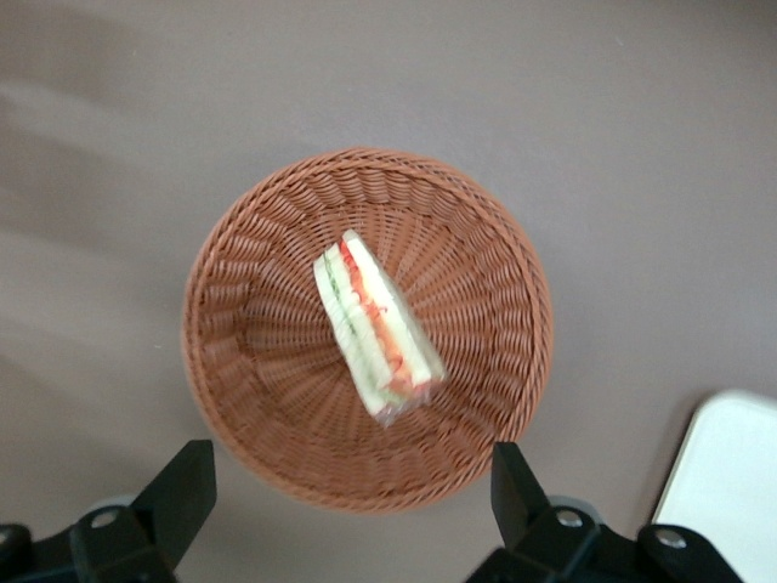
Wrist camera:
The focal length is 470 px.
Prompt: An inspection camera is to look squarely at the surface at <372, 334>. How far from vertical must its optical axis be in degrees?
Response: about 45°

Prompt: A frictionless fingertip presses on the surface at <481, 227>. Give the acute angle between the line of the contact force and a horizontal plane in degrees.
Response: about 22°

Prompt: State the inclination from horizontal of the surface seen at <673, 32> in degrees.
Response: about 0°

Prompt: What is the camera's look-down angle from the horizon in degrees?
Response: about 84°

